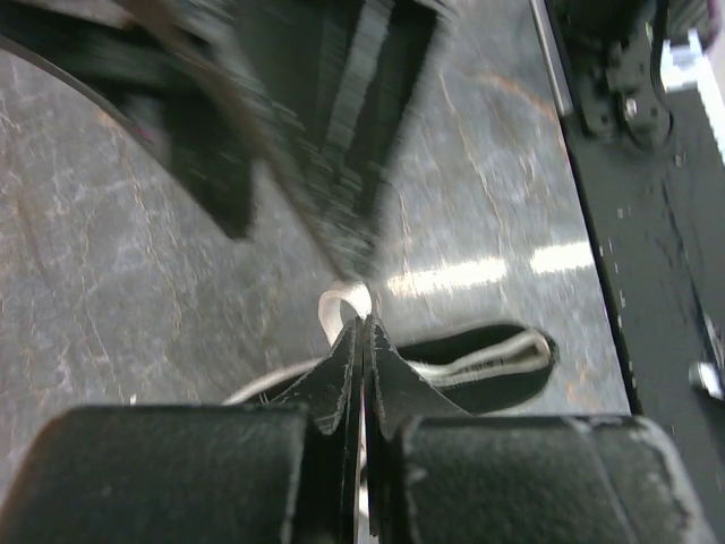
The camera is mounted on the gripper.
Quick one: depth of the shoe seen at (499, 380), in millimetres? ~266 mm
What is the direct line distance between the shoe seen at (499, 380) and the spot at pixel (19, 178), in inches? ~15.5 in
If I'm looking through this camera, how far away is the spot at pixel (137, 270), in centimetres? ~33.7 cm
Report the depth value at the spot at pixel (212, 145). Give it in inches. ~7.2 in
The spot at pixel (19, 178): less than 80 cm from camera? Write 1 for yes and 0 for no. 1
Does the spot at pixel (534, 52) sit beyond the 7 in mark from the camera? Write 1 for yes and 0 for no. 1
